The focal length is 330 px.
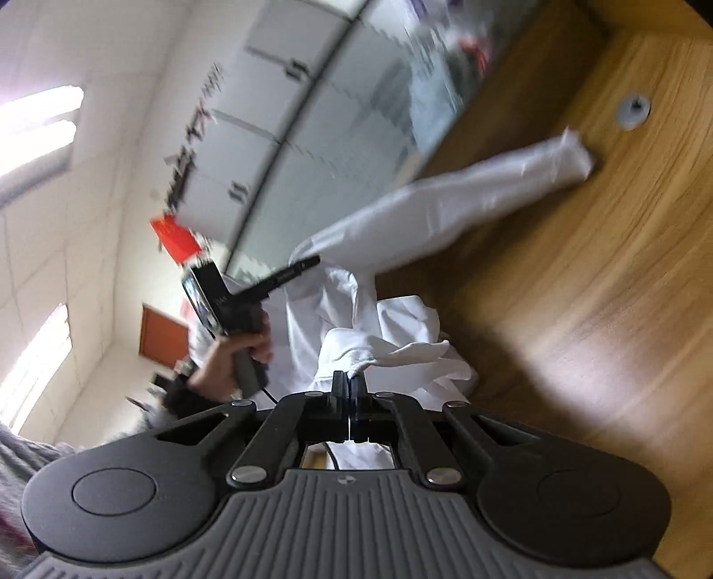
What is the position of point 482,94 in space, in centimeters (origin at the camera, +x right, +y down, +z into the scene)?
(17.1, -29.3, 37.2)

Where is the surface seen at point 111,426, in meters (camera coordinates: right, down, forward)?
(-2.956, 1.448, 2.929)

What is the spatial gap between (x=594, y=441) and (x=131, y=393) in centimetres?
447.5

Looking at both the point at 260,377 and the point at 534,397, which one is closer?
the point at 534,397

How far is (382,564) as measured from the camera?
36 mm

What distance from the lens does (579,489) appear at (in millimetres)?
45

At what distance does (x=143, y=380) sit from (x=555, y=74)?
15.094 feet

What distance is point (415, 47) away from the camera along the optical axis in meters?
0.351

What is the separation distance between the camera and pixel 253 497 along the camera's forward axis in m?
0.049

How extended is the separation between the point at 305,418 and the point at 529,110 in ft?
1.621

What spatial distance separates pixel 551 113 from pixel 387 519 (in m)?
0.529

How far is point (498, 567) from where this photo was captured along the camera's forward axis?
33 mm

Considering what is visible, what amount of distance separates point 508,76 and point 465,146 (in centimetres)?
13.0

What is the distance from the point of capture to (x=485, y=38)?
32.8cm

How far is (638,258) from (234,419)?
0.321 meters

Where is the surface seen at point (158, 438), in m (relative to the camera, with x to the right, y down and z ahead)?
(-0.048, 0.032, 0.064)

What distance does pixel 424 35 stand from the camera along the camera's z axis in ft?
1.108

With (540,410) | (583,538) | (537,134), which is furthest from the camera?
(537,134)

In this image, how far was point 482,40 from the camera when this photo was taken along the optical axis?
33.1 centimetres

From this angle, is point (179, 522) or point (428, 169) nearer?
point (179, 522)

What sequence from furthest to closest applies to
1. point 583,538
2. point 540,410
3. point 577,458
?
point 540,410, point 577,458, point 583,538

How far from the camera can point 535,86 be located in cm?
34.9
